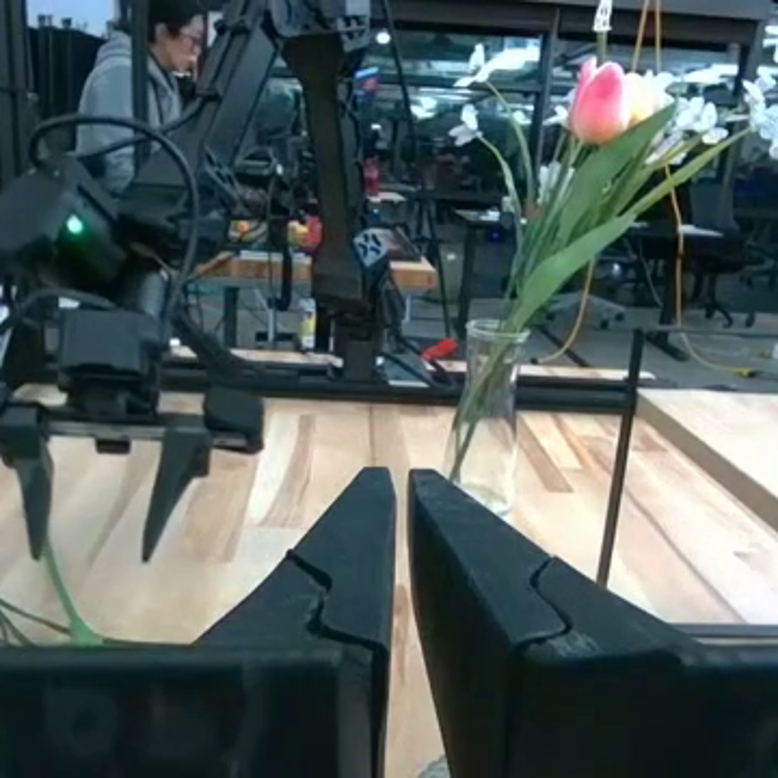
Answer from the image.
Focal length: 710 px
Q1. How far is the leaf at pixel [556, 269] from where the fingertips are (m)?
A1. 0.385 metres

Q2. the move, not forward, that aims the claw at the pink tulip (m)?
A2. right 0.131 metres, then up 0.057 metres

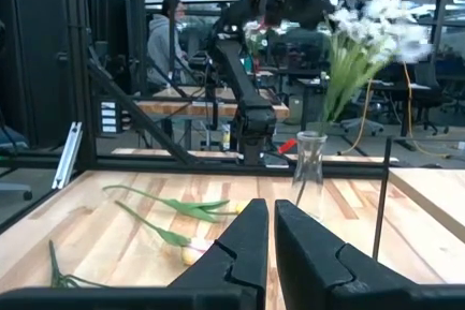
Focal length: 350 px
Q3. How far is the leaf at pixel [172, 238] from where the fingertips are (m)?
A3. 0.404 metres

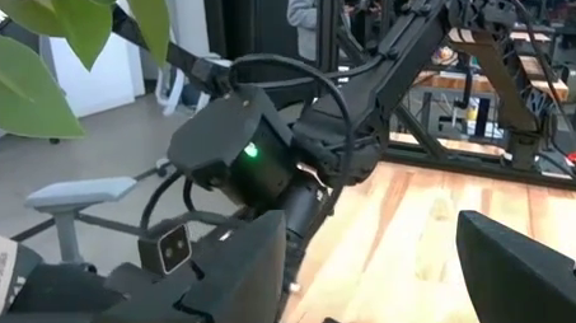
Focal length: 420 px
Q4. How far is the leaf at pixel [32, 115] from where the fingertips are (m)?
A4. 0.085 metres

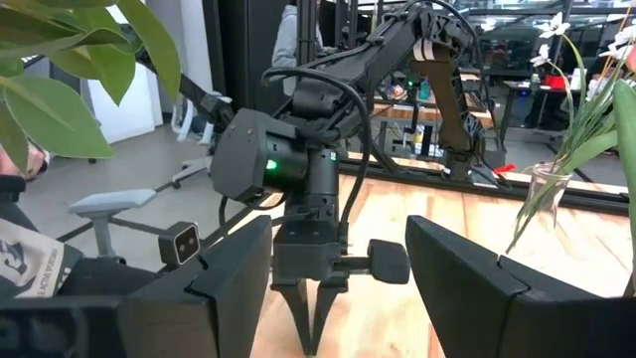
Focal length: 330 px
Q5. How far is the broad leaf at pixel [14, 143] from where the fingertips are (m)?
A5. 0.103 metres

